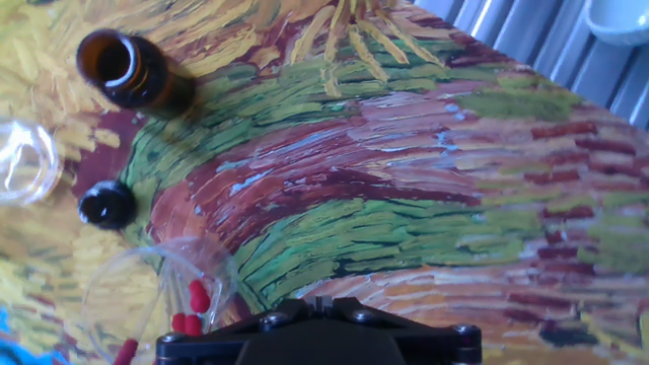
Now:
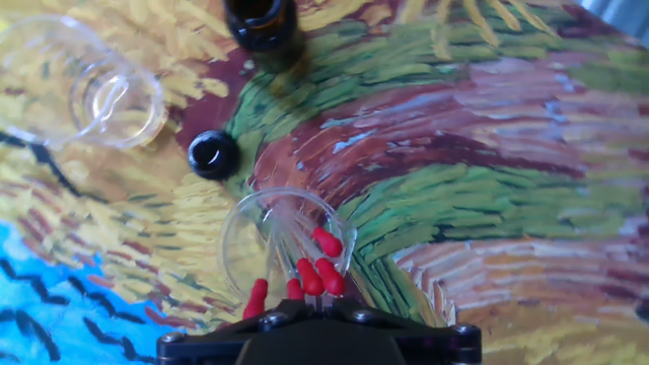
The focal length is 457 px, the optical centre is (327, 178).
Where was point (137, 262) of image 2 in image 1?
[42, 314]
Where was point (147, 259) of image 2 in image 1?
[52, 311]
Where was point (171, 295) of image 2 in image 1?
[78, 345]
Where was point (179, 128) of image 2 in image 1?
[75, 180]
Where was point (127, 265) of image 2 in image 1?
[32, 318]
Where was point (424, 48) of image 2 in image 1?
[314, 87]
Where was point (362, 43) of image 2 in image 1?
[253, 85]
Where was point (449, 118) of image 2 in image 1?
[343, 154]
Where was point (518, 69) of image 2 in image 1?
[408, 102]
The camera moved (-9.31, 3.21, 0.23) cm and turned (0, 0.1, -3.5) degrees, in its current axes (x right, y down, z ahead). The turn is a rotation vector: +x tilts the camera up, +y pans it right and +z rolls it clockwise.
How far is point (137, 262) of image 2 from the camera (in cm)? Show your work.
Match in image 1: (42, 314)
Lens distortion: small
With the camera's turn undone = (42, 314) rotated by (0, -0.1, 3.5) degrees = (33, 296)
Parallax in x = 33 − 137 = -104 px
Pixels from centre = 33 − 327 = -294 px
Depth = (focal length × move right − pixels from centre × move ahead) ÷ parallax = (457 × (-9.31) − (-294) × 0.23) ÷ (-104) = (-4254.67 − (-67.62)) ÷ (-104) = -4187.05 ÷ (-104) = 40.3 cm
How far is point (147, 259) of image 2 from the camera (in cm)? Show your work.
Match in image 1: (52, 311)
Lens distortion: small
With the camera's turn undone = (52, 311) rotated by (0, -0.1, 3.5) degrees = (43, 294)
Parallax in x = 43 − 147 = -104 px
Pixels from centre = 43 − 327 = -284 px
Depth = (focal length × move right − pixels from centre × move ahead) ÷ parallax = (457 × (-9.31) − (-284) × 0.23) ÷ (-104) = (-4254.67 − (-65.32)) ÷ (-104) = -4189.35 ÷ (-104) = 40.3 cm
